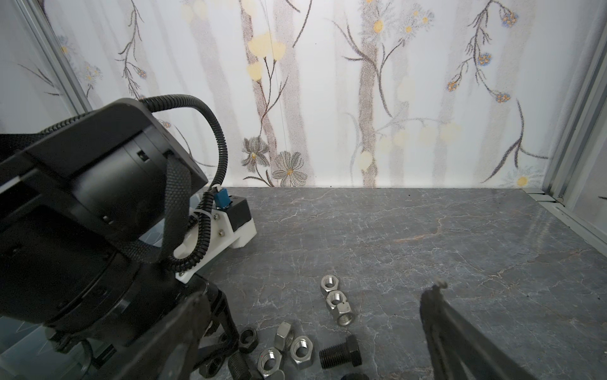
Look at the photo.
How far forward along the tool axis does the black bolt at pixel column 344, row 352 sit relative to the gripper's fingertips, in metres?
Around 0.060 m.

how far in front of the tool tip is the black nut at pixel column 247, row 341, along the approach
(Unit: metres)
Around 0.082 m.

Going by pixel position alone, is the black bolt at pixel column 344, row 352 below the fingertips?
Yes.

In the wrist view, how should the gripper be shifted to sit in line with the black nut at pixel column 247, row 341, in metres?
Left: 0.072 m; down: 0.172 m.

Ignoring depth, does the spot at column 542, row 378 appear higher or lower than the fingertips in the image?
Lower.

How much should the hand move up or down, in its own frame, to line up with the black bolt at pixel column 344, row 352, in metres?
Down: 0.150 m.

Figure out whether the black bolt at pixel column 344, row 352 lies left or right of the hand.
Right.

